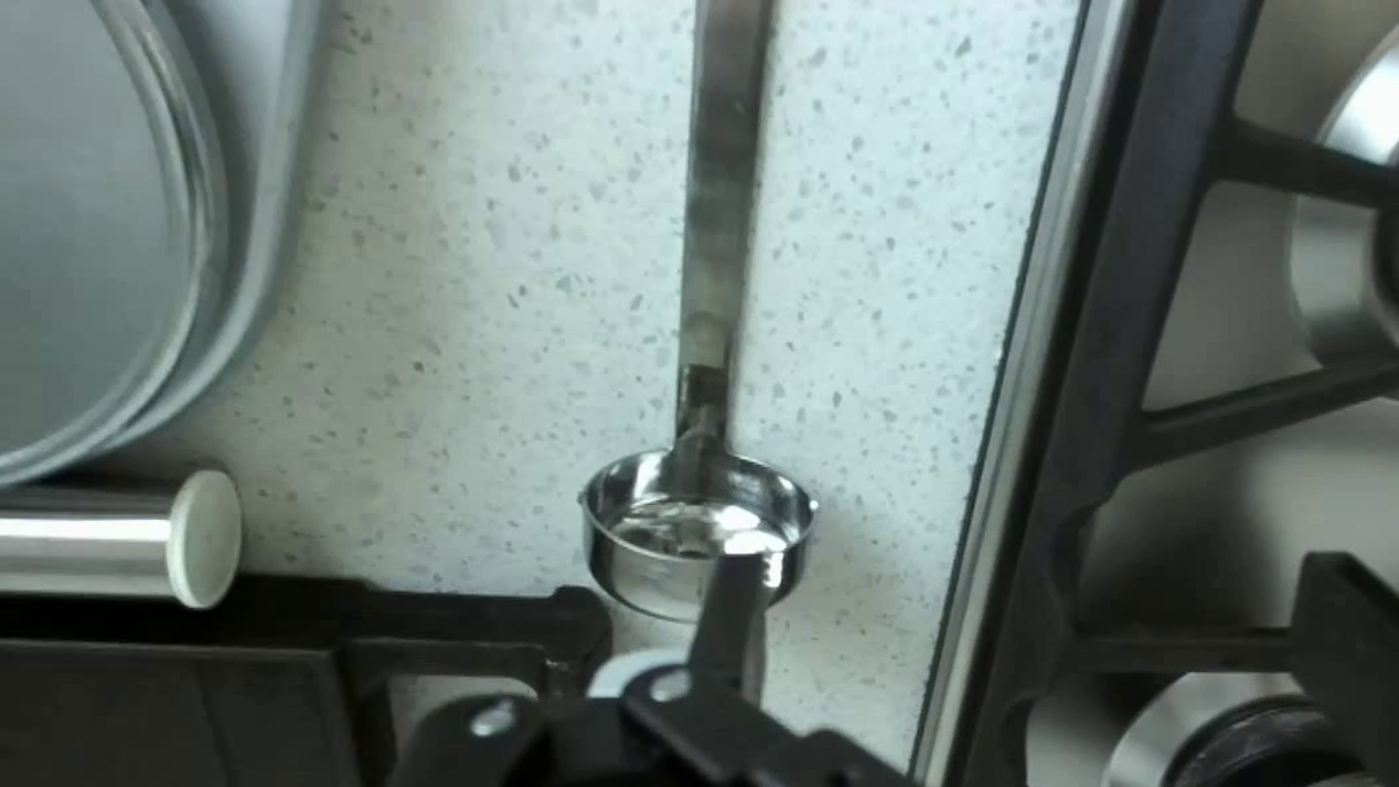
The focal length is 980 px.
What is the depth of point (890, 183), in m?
0.237
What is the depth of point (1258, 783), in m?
0.351
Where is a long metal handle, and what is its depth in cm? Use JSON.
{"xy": [734, 138], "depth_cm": 22.7}
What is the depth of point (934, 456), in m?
0.277
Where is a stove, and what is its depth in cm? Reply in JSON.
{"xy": [1346, 336], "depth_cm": 30.4}
